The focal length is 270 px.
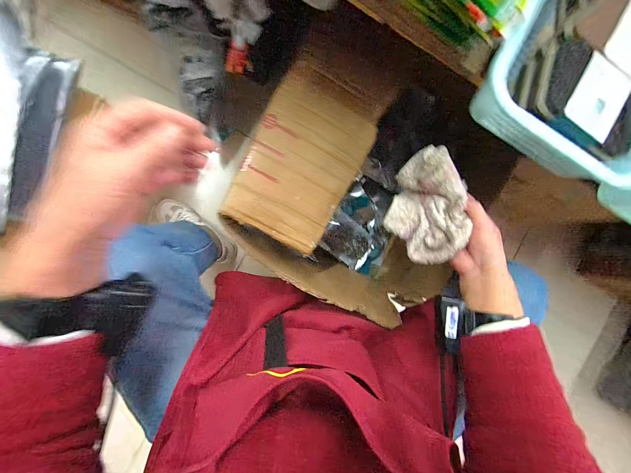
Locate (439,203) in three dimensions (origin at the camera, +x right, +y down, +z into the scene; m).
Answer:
(0.173, -0.046, 0.377)

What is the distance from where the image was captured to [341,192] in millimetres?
486

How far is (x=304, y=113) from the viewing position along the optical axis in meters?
0.485

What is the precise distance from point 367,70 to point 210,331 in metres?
0.500

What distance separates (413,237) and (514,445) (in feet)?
0.862

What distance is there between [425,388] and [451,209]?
256mm

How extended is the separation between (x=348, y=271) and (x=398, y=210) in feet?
1.239

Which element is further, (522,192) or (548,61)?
(522,192)

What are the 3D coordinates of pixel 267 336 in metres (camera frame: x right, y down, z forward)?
(-0.069, 0.144, 0.387)

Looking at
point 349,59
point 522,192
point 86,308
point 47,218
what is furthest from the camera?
point 522,192

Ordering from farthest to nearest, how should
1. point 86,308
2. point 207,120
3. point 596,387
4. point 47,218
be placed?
point 596,387 → point 207,120 → point 86,308 → point 47,218

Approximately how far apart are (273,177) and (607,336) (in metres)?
1.368

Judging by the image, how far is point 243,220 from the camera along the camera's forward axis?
1.497 ft

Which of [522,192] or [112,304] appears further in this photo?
[522,192]

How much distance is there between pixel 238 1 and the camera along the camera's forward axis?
427mm

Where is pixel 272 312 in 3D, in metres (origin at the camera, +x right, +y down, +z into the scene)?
(-0.074, 0.131, 0.468)

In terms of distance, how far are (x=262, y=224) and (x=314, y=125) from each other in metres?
0.201

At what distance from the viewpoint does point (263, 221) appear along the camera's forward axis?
1.543 ft

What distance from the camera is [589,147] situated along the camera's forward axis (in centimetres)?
32.0

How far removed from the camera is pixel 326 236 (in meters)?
0.705

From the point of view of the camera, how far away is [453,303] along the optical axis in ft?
1.162

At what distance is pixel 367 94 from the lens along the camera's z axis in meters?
0.491

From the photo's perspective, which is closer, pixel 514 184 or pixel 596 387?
pixel 514 184
